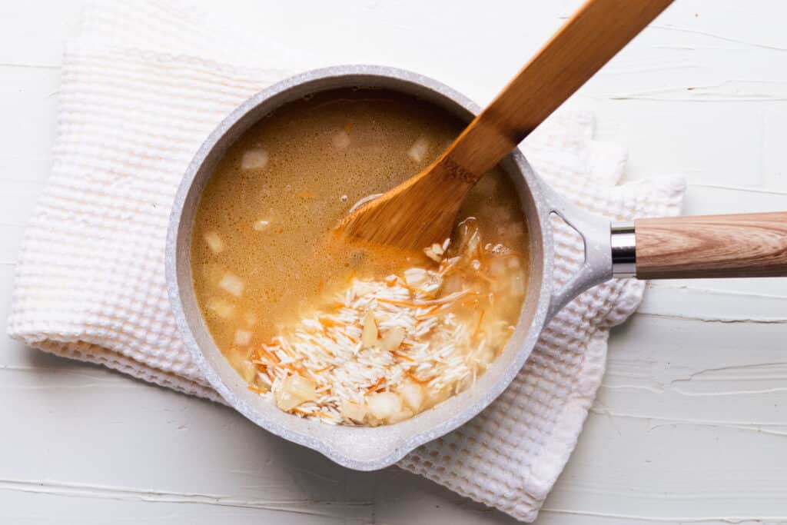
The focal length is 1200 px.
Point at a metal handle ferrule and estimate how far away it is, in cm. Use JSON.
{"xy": [623, 250], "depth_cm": 56.5}
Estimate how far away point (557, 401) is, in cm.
66.7
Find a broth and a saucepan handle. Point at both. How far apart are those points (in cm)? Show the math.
Broth: pixel (347, 285), depth ~ 61.8 cm
Saucepan handle: pixel (592, 250), depth ~ 56.8 cm
Gap in the image plane ~ 12.0 cm
Depth gap = 61.8 - 56.8 = 5.0 cm
Straight-line distance = sqrt(gap in the image plane**2 + depth gap**2) = sqrt(12.0**2 + 5.0**2) = 13.0 cm
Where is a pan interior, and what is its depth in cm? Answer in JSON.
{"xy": [325, 435], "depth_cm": 60.6}
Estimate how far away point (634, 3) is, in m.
0.505
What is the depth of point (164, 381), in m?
0.676
